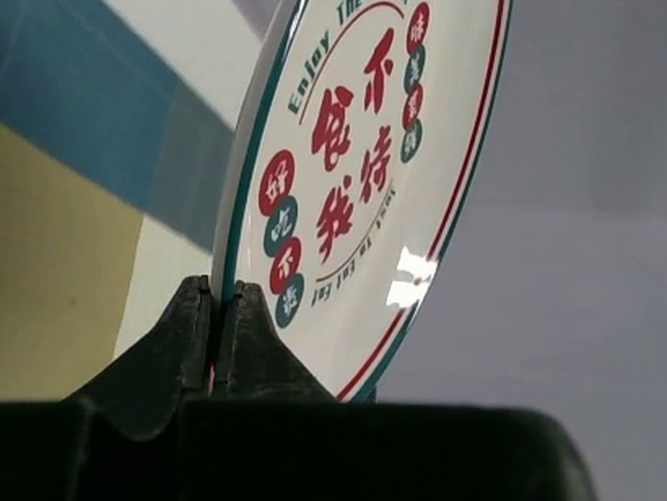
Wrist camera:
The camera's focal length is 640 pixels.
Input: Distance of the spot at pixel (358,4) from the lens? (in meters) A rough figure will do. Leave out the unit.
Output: 0.18
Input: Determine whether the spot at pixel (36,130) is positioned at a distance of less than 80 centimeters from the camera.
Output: Yep.
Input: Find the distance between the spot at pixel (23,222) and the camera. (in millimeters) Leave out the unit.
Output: 336
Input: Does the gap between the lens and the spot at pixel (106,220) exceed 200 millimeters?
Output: Yep.
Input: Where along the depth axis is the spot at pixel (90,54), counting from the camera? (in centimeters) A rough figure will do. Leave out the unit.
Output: 37
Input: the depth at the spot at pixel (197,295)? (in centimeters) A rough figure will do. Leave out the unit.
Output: 13
